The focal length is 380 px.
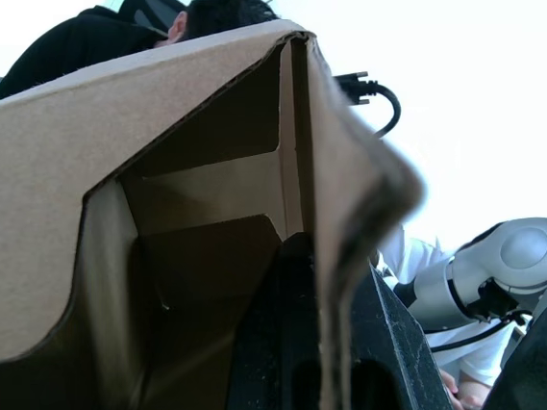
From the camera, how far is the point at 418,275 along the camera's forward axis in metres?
0.366

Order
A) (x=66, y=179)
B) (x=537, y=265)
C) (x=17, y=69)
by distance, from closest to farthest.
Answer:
(x=66, y=179) → (x=537, y=265) → (x=17, y=69)

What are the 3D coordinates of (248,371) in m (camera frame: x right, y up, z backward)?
(-0.004, -0.027, -0.060)

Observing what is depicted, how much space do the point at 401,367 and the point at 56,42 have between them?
1079 mm

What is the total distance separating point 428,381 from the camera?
0.060 metres

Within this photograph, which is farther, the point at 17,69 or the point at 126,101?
the point at 17,69

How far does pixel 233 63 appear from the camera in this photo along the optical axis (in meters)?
0.058

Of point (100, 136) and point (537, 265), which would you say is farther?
point (537, 265)

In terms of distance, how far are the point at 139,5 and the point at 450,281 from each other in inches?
38.03

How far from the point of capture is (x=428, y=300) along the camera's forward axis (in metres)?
0.340

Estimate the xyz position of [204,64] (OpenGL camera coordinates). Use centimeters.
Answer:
(-1.1, 2.1, -5.8)

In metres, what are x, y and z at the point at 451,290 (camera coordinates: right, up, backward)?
(0.154, -0.073, -0.322)

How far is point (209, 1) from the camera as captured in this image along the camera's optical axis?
86.8cm

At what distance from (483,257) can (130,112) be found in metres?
0.323

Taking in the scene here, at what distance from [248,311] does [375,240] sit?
0.086ft

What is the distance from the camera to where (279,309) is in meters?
0.068

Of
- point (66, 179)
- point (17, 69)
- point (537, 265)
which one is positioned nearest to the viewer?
point (66, 179)

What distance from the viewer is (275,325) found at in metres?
0.066

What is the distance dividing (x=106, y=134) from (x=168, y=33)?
0.934m

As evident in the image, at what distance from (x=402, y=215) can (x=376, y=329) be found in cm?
2.0

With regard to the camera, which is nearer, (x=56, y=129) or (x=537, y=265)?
(x=56, y=129)

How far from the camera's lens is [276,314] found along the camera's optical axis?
2.67 inches

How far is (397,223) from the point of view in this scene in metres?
0.067
